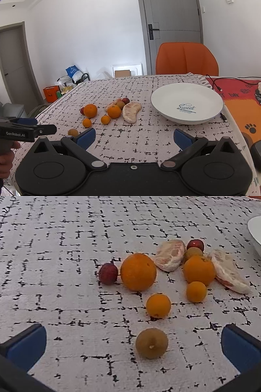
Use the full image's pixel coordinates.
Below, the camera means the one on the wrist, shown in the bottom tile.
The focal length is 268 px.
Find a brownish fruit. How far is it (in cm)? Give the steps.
Position in the image: (151, 343)
Edge pixels: (135, 343), (168, 343)
Size in the image = 168 - 135 = 33 px
Actual size ≈ 2.8 cm
Distance = focal length · actual size / size in the image = 268 · 2.8 / 33 = 22.7 cm
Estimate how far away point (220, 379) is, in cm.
20.6
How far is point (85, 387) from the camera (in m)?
0.191
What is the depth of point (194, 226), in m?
0.447
